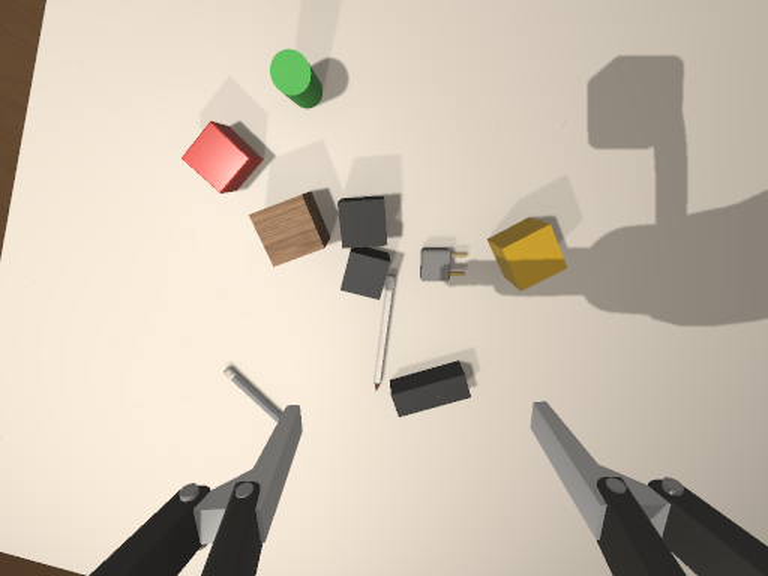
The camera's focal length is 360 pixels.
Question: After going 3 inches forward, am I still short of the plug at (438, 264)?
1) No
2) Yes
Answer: 2

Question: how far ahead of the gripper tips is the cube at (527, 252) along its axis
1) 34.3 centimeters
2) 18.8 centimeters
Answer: 2

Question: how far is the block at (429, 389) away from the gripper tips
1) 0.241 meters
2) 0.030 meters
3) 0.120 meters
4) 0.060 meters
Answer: 1

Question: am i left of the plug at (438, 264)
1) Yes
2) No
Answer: 1

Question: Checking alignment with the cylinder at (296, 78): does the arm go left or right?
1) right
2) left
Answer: 2

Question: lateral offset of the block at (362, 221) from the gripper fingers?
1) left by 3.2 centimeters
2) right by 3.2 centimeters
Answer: 1

